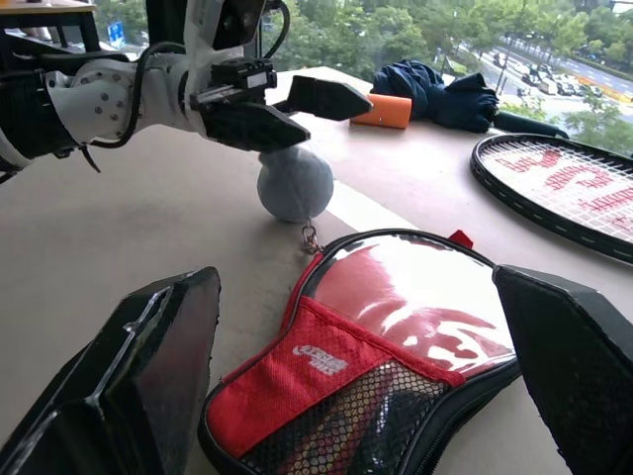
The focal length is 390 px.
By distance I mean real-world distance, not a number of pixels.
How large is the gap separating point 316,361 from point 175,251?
179 millimetres

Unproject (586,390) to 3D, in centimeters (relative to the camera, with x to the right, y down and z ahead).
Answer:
(4.8, 2.6, 6.7)

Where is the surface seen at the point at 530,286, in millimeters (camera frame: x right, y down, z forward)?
(47, 11, 83)

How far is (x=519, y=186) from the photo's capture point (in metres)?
0.457

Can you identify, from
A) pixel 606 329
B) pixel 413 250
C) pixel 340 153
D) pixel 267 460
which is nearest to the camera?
pixel 606 329

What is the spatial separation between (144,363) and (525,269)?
84mm

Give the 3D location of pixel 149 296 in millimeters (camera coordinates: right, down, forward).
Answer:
(-30, 11, 73)

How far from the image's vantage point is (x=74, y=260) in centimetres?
33.5

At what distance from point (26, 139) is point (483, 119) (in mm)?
605

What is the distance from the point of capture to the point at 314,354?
0.793 feet

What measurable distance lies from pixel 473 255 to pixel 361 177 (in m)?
0.178

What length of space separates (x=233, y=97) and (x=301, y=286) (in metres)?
0.147

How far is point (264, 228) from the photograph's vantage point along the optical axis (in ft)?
1.254

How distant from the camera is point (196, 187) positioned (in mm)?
439

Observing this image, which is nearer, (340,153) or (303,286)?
(303,286)

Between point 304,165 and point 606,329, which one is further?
point 304,165

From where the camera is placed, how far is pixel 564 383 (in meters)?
0.072

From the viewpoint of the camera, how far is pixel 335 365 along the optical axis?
23.6cm

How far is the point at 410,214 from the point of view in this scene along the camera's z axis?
412 millimetres

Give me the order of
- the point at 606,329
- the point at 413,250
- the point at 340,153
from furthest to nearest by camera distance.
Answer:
the point at 340,153, the point at 413,250, the point at 606,329

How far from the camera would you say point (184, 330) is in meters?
0.074

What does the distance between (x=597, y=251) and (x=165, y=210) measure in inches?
17.08

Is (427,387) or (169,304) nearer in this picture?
(169,304)
